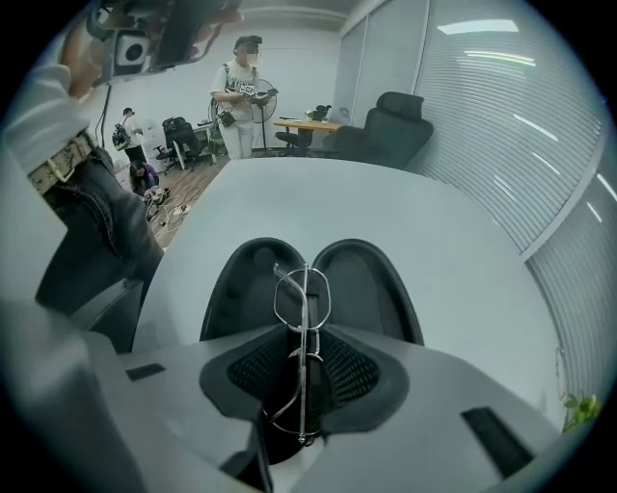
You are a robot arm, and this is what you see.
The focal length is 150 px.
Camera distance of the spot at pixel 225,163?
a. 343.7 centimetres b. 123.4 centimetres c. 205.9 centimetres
c. 205.9 centimetres
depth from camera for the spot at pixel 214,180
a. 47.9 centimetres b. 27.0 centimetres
b. 27.0 centimetres
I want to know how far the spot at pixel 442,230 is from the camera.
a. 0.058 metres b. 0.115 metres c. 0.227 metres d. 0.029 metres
c. 0.227 metres
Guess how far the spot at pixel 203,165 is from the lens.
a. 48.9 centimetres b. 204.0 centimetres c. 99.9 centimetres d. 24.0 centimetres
b. 204.0 centimetres
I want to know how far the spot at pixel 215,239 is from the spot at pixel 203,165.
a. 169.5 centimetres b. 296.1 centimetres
b. 296.1 centimetres
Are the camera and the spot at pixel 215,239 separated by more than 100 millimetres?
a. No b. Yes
b. Yes
